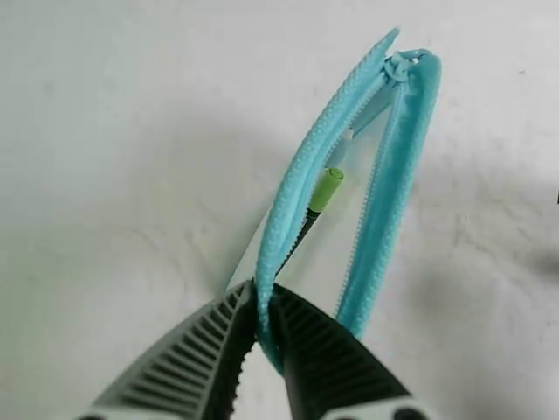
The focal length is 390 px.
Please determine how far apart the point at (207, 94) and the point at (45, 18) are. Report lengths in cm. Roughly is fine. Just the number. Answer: 18
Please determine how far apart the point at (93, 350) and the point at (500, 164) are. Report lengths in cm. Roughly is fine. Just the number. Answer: 35
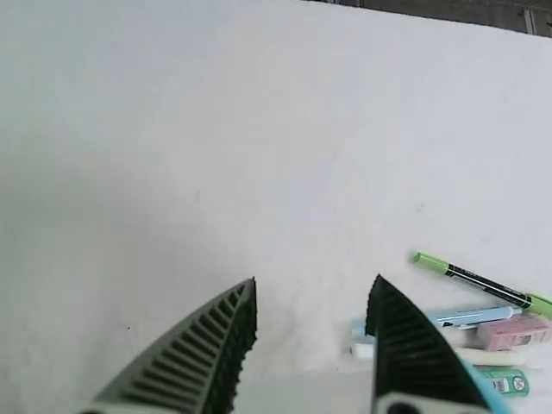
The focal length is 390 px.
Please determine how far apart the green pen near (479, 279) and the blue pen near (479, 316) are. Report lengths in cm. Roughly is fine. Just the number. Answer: 3
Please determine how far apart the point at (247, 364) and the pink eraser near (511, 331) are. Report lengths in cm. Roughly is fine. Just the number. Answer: 20
